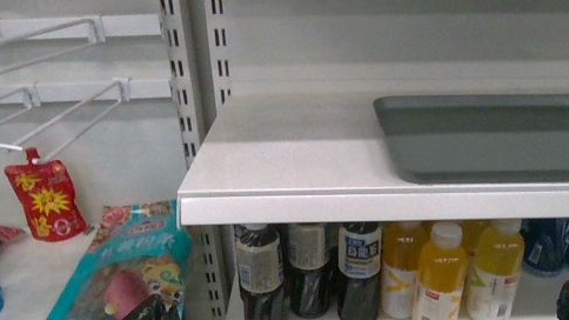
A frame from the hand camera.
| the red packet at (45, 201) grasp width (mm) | 94 |
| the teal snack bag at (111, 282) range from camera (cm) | 67.9 |
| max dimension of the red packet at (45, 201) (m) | 0.171 |
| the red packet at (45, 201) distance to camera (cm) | 82.1 |
